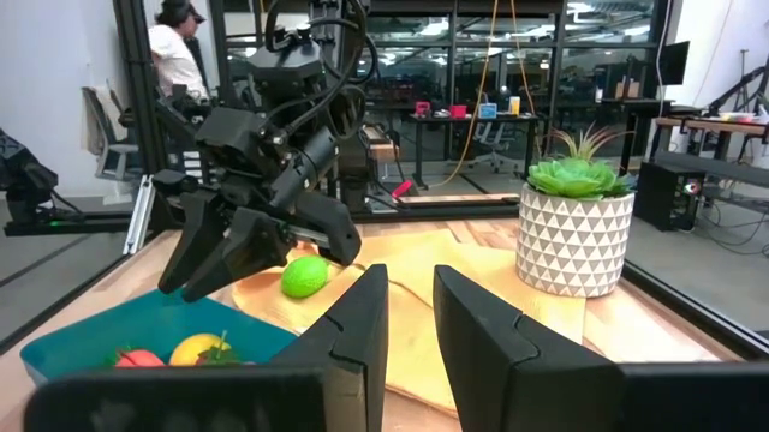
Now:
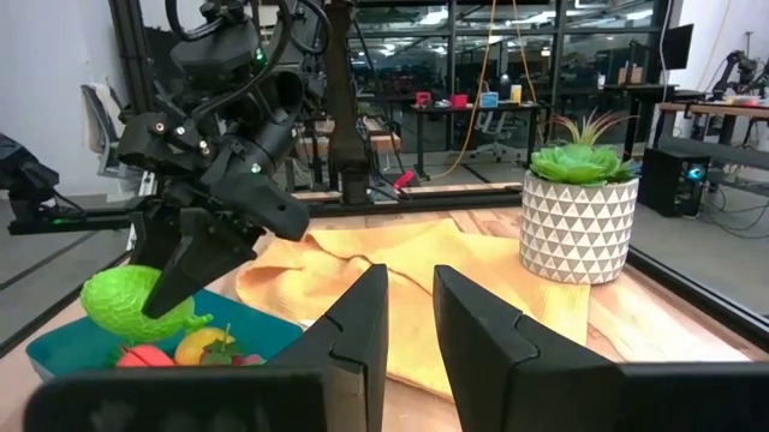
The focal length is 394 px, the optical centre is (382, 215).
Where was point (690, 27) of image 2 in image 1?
[686, 43]
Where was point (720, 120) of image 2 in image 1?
[715, 136]
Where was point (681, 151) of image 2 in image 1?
[677, 166]
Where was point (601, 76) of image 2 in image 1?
[599, 89]
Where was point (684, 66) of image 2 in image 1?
[680, 82]
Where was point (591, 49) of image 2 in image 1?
[589, 63]
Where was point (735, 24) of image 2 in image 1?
[731, 42]
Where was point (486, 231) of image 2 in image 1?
[483, 242]
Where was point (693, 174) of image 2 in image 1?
[689, 189]
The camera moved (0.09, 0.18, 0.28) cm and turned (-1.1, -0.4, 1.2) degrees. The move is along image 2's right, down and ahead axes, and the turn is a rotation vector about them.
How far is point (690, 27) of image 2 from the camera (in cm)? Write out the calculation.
Same point in image 1: (686, 43)
Lens distortion: small
Corrected for the turn = (686, 43) rotated by (1.1, 0.4, -1.2) degrees = (689, 26)
Disparity in x = 689 - 690 = -1 px, too small to triangulate
Estimated depth ≈ 335.6 cm
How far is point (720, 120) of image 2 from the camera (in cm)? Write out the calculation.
Same point in image 1: (715, 136)
Lens distortion: small
Corrected for the turn = (715, 136) rotated by (1.1, 0.4, -1.2) degrees = (719, 121)
Disparity in x = 719 - 720 = -1 px, too small to triangulate
Estimated depth ≈ 333.7 cm
